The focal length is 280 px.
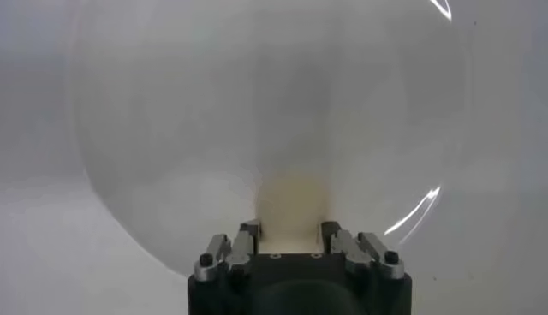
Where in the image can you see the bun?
(291, 206)

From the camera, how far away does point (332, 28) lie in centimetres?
23.3

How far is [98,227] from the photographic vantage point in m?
0.23

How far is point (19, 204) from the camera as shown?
22.1 cm

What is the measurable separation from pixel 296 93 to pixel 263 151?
56 mm

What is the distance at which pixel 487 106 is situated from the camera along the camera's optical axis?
268 mm

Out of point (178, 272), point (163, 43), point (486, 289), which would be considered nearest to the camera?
point (163, 43)

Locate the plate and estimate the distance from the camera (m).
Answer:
(258, 103), 0.234 m

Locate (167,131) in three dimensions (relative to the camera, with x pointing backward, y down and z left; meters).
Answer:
(-0.225, -0.025, 0.087)

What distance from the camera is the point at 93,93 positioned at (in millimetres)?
204

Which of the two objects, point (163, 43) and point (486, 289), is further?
point (486, 289)

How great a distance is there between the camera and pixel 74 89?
0.20m

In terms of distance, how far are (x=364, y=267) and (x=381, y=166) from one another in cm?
13.0

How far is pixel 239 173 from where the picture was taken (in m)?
0.24

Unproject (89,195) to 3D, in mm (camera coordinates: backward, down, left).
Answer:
(-227, 27, 152)

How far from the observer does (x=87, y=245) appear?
23.1 cm

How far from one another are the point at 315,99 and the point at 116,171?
0.557 feet

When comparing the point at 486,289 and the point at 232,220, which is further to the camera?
the point at 486,289

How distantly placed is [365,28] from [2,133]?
29.9 centimetres
